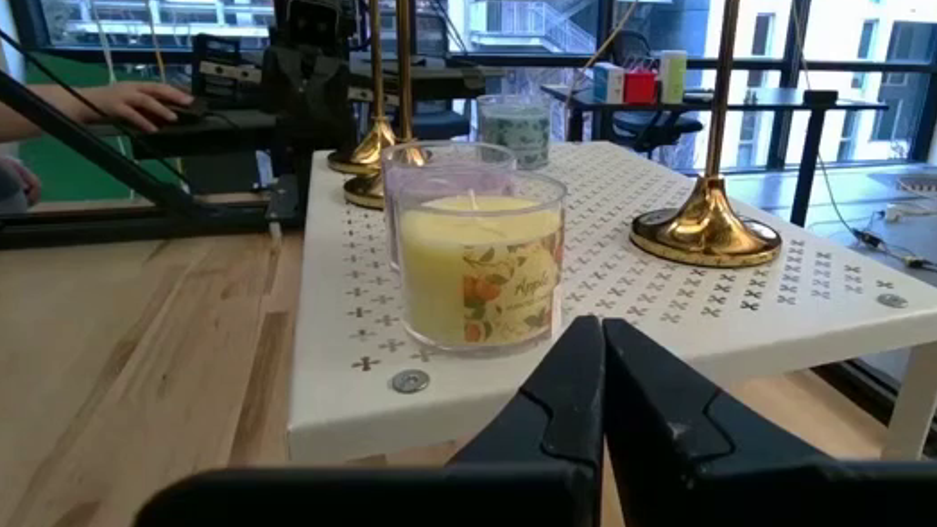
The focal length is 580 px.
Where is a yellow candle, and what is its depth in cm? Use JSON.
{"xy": [481, 264], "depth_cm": 15.6}
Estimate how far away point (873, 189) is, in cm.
419.8
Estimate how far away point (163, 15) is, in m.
3.140
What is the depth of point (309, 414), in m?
0.138
